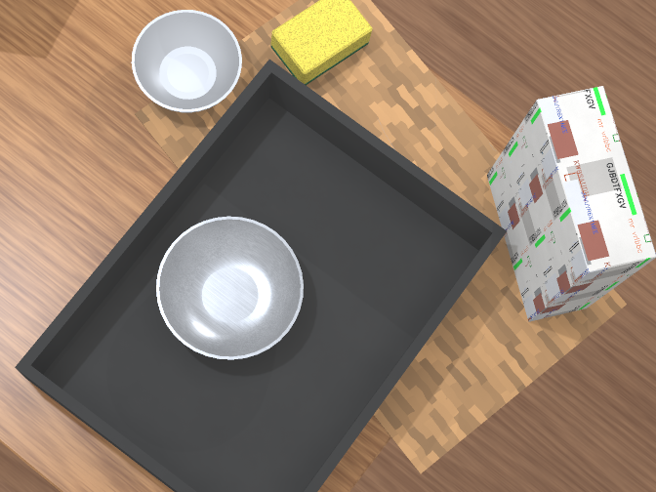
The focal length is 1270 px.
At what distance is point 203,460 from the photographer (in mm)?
1267

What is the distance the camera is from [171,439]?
1.270 meters

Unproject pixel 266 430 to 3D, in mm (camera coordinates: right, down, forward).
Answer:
(-63, 186, 1280)

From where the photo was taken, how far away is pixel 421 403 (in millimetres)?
1302

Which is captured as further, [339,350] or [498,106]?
[498,106]

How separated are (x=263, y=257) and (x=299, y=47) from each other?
0.748 feet

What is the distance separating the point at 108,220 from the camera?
132.6 centimetres

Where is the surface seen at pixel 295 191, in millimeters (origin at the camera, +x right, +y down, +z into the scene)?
(-35, -57, 1344)

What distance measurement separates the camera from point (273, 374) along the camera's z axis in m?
1.294

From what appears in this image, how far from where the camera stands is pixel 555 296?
3.999 ft

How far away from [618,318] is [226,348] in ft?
3.291

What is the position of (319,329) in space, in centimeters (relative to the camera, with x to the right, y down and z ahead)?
(-0.9, 8.6, 131.0)

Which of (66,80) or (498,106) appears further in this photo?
(498,106)

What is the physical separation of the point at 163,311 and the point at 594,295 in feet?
1.404

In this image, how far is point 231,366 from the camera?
1.293m

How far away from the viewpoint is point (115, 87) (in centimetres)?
136.3

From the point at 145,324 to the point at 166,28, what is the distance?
31.9 cm

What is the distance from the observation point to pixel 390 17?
2.199 meters

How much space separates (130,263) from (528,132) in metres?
0.423

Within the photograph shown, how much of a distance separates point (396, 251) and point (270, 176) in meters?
0.156
